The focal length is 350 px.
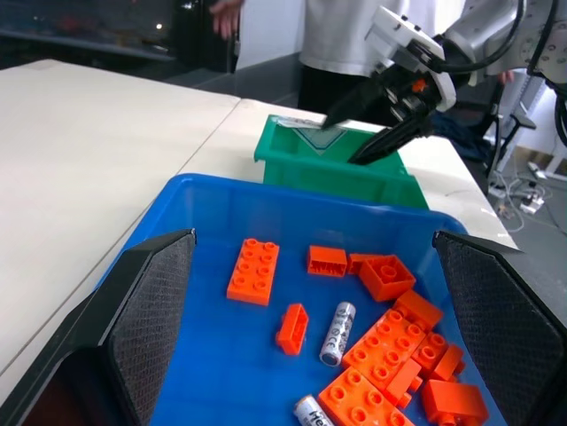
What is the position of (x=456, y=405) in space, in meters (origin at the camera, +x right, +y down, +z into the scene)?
(0.100, 0.109, 0.197)

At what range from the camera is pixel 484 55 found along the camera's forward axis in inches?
12.20

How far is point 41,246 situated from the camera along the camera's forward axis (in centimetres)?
28.0

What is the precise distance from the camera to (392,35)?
0.861ft

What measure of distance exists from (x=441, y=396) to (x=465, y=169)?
0.453 metres

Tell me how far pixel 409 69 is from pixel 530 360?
0.922 ft

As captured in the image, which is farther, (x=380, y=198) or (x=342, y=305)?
(x=380, y=198)

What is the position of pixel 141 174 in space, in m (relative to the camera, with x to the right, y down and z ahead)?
(-0.159, -0.046, 0.393)

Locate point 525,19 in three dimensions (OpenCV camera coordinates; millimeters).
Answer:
(210, -168, 296)

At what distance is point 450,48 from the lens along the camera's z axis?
0.308 metres

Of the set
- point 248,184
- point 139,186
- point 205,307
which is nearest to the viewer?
point 205,307

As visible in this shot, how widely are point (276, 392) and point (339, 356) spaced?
0.146ft

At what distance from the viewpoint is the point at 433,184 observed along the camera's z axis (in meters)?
0.499

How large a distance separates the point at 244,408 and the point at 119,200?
24.0cm

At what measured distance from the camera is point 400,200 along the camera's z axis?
0.973 feet

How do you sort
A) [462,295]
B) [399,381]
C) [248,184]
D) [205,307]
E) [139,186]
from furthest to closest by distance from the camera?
[139,186], [248,184], [205,307], [399,381], [462,295]

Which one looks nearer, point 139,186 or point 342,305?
point 342,305

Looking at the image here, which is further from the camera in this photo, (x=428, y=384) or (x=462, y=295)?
(x=428, y=384)

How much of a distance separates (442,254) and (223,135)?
46.0cm

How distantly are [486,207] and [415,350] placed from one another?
32.0cm

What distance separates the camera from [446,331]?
249 millimetres

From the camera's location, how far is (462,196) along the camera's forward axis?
481mm

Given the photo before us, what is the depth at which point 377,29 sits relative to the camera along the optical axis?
0.882 feet
